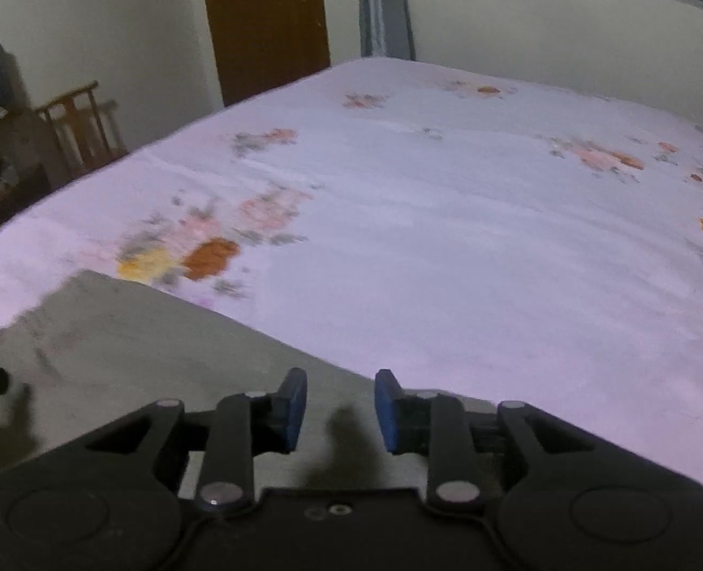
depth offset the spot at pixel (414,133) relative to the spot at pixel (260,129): -0.084 metres
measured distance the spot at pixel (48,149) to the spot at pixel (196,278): 1.673 metres
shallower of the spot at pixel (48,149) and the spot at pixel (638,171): the spot at pixel (638,171)
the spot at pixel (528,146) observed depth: 0.485 metres
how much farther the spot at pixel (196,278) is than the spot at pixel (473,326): 0.079 metres
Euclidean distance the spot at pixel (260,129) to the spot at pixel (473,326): 0.534 metres
